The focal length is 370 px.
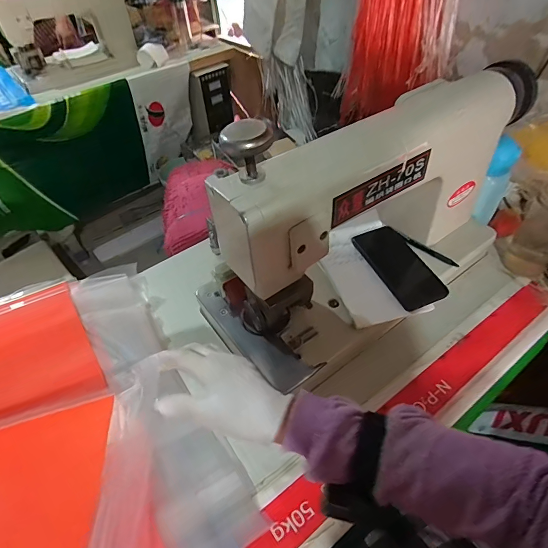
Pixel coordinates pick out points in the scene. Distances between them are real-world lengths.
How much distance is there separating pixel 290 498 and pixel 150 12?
179.8 centimetres

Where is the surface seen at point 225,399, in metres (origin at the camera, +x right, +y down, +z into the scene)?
(-0.047, 0.121, 0.352)

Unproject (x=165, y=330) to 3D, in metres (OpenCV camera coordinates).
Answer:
(-0.184, 0.095, 0.619)

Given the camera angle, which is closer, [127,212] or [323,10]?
[323,10]

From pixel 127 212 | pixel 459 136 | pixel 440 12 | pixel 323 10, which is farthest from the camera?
pixel 127 212

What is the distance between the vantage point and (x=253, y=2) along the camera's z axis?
4.597ft

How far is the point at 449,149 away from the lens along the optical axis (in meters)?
0.66

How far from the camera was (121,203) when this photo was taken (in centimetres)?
172.4

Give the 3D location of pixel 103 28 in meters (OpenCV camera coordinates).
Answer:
(-0.650, -0.939, 1.407)

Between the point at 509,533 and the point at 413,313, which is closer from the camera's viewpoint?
the point at 509,533

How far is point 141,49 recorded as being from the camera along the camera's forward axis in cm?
141.9

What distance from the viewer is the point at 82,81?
4.475 ft

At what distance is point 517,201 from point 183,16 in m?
1.49

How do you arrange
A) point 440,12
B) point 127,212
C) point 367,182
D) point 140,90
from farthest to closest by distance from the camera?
point 127,212 → point 140,90 → point 440,12 → point 367,182

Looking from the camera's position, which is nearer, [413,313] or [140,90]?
[413,313]

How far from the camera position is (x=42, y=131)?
51.12 inches

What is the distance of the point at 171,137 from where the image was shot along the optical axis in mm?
1664

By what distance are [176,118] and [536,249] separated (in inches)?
57.77

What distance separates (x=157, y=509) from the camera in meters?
0.40

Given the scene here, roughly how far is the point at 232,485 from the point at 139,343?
0.24 metres

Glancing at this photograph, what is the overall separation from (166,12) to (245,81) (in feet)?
1.69

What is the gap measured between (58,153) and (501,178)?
152.4 centimetres

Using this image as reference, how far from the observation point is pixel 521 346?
55.3 cm
